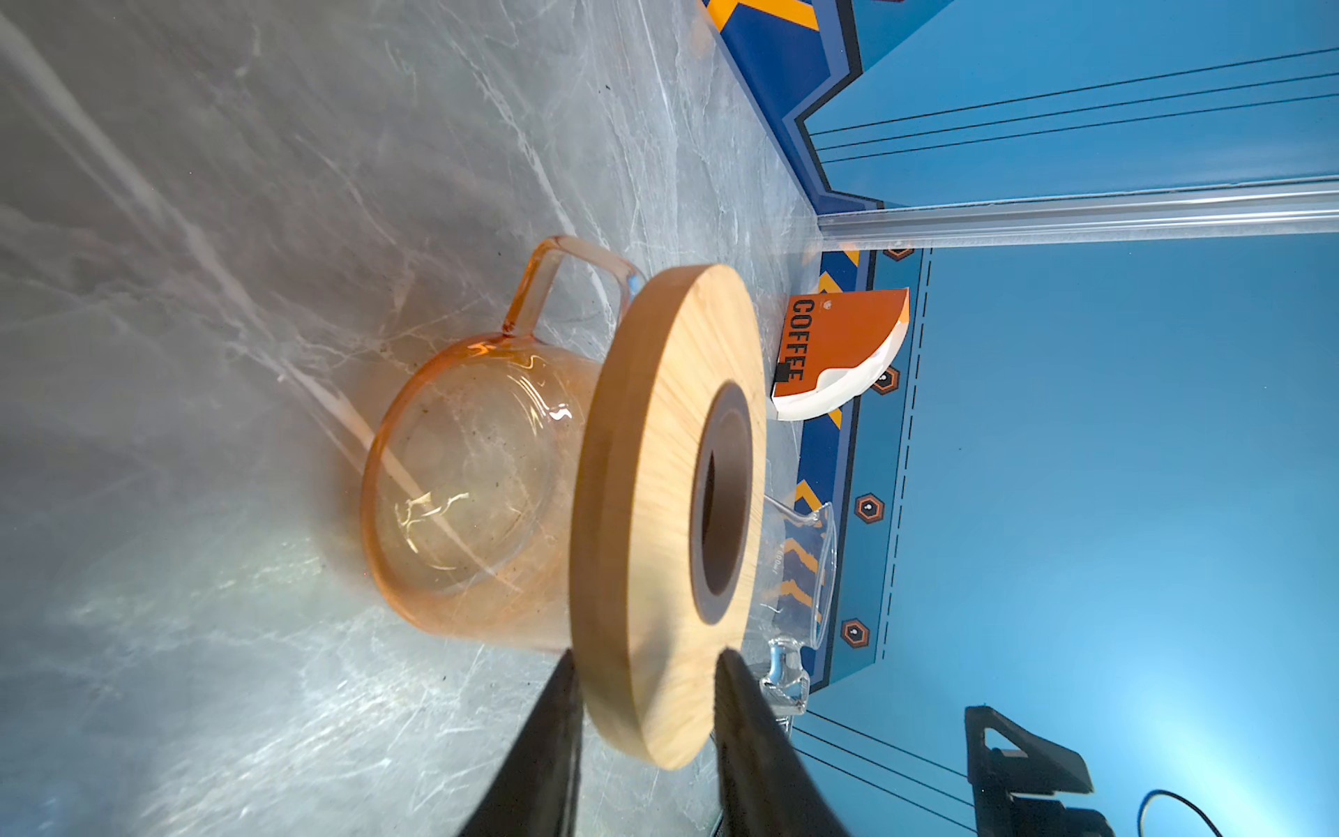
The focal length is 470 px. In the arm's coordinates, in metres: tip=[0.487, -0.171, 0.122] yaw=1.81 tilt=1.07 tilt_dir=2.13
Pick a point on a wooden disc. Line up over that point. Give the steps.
Wooden disc: at (667, 510)
Spot straight below the gripper: (649, 680)
Gap right in the image ≈ 0.005 m
Gap up in the image ≈ 0.033 m
Image right, in the arm's axes = (cos(yaw), sin(yaw)) = (cos(1.81), sin(1.81)) = (-0.237, 0.972)
Image up, in the arm's axes = (-sin(yaw), cos(yaw)) = (-0.972, -0.237)
Move = gap right × image right + gap up × image up = 0.005 × (-0.237, 0.972) + 0.033 × (-0.972, -0.237) = (-0.033, -0.003) m
New position = tip + move = (0.487, -0.171) + (-0.033, -0.003) = (0.454, -0.174) m
Distance to move = √((-0.033)² + (-0.003)²) = 0.033 m
Lined up before the move (within 0.02 m)? 0.033 ≥ 0.02, so no
